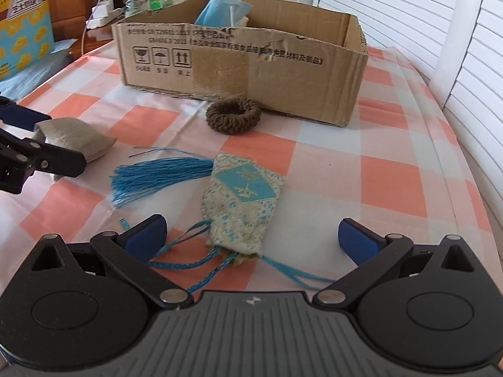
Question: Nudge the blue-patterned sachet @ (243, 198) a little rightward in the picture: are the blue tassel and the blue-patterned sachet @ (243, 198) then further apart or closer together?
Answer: further apart

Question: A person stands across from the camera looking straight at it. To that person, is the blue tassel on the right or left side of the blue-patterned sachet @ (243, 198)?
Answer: right

